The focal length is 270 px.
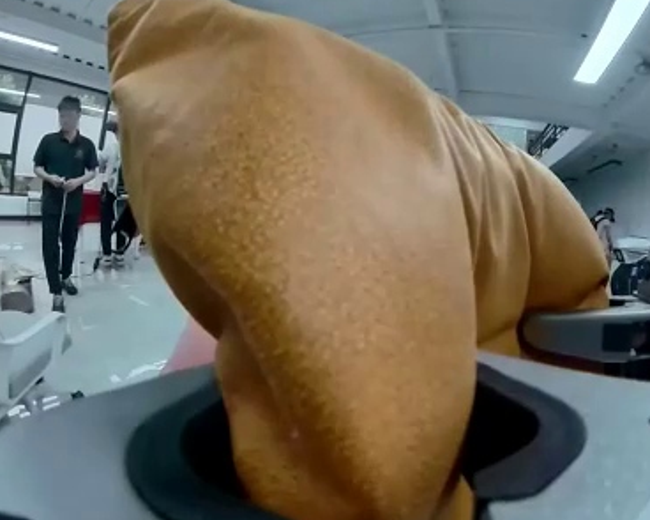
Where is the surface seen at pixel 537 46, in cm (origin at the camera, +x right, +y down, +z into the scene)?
(195.4, -196.6, 153.1)

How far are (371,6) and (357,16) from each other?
229mm

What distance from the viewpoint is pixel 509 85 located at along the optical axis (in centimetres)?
239.0

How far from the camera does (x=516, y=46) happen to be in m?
1.66

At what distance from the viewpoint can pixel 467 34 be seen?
1.75m

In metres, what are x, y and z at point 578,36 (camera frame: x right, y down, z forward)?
(2.106, -1.854, 1.157)

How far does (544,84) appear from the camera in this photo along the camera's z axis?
6.733 feet

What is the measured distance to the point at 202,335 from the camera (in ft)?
1.74

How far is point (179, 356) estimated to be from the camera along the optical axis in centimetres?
50.9

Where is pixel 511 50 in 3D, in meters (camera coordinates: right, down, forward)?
(1.799, -2.046, 1.747)

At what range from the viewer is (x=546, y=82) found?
2.01 m

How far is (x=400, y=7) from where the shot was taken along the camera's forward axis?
5.442 ft

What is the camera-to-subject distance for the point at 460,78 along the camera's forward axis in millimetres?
2603
